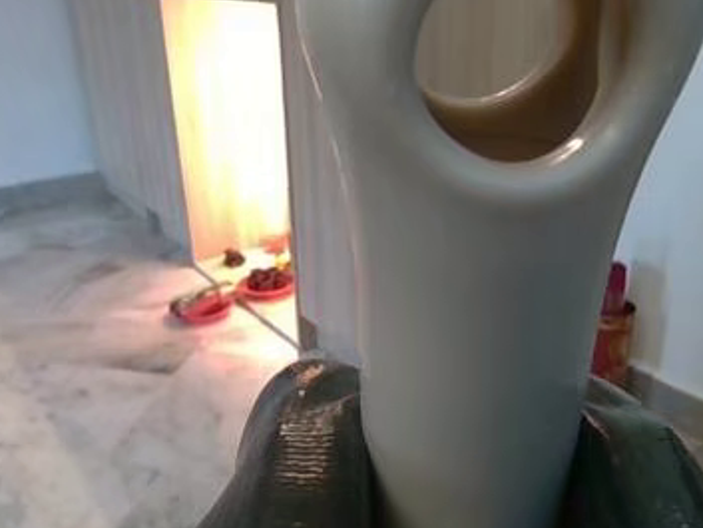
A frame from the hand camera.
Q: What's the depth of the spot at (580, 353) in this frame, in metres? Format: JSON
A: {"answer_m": 0.068}
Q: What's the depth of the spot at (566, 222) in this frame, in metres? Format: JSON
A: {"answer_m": 0.060}
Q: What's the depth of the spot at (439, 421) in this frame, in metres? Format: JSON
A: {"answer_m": 0.066}
